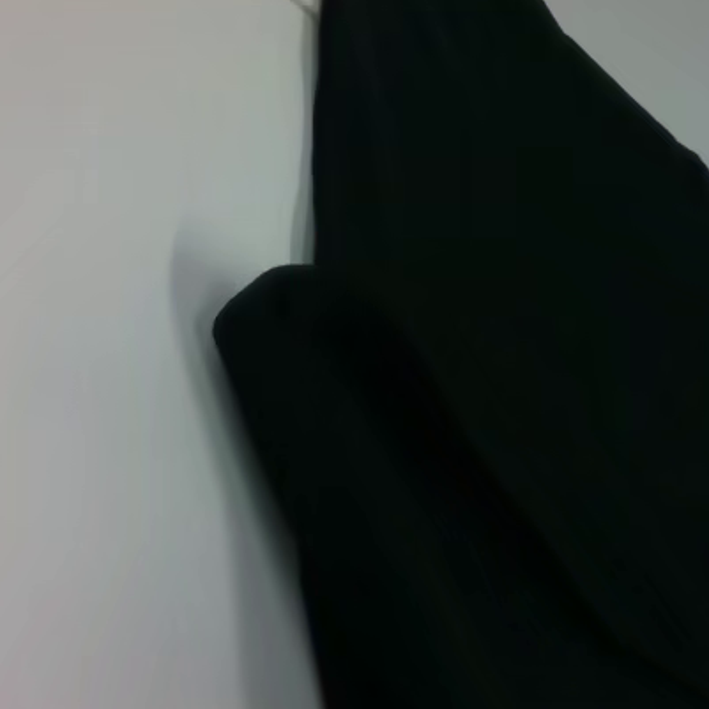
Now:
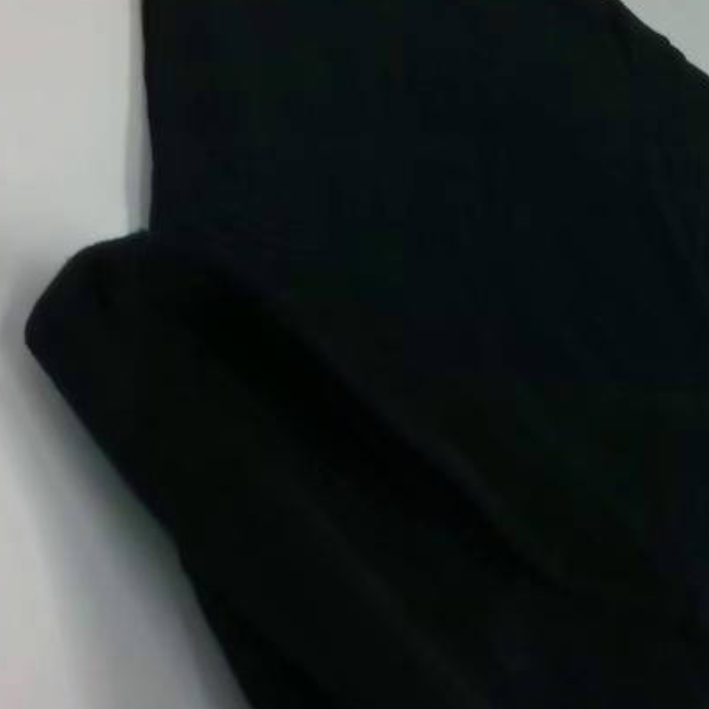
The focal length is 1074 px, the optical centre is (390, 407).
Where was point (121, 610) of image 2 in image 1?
[250, 636]
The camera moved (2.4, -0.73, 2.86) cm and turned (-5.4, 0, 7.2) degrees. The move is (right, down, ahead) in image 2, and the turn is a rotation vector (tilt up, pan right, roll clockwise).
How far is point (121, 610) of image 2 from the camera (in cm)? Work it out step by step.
In image 1: (250, 636)
Lens distortion: small
Without the rotation = (250, 636) rotated by (5.4, 0, -7.2) degrees = (275, 548)
Parallax in x = 275 − 121 = 154 px
Pixels from centre = 275 − 390 = -115 px
Depth = (focal length × move right − pixels from centre × move ahead) / parallax = (1074 × 2.4 − (-115) × 2.86) / 154 = (2577.6 − (-328.9)) / 154 = 2906.5 / 154 = 18.9 cm
